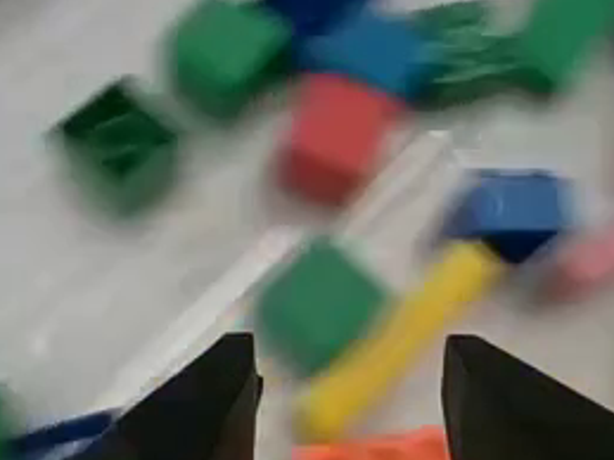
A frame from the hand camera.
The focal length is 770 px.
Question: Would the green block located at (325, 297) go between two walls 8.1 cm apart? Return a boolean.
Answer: true

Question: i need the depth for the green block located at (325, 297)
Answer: About 23.1 cm from the camera.

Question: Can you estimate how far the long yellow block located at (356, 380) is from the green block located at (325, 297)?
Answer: 2.6 cm or so.

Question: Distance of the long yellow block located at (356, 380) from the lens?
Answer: The camera is 22.6 cm from the long yellow block located at (356, 380).

